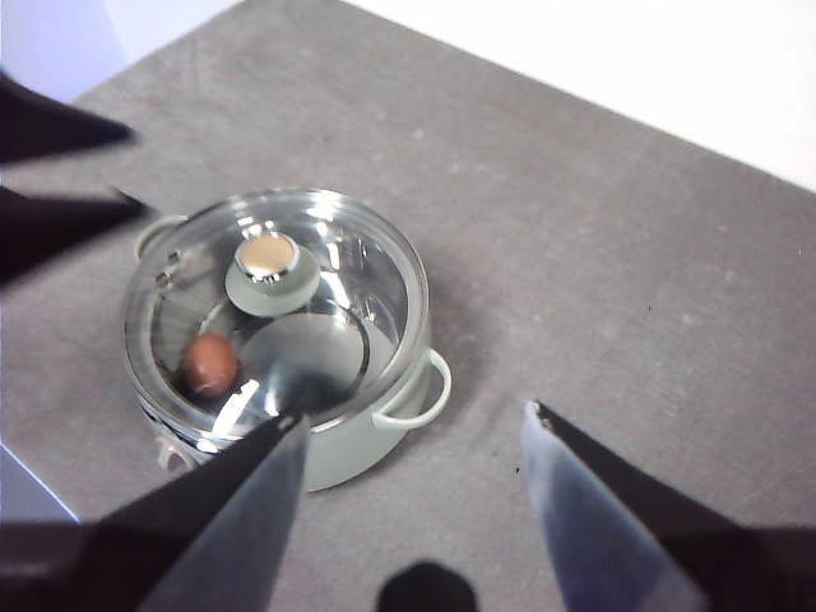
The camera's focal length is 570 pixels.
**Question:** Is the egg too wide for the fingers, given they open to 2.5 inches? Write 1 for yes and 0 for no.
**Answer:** 0

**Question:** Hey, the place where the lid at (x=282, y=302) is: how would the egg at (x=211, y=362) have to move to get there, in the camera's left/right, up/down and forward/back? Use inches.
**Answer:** Right: 2.9 inches, up: 2.0 inches and back: 2.5 inches

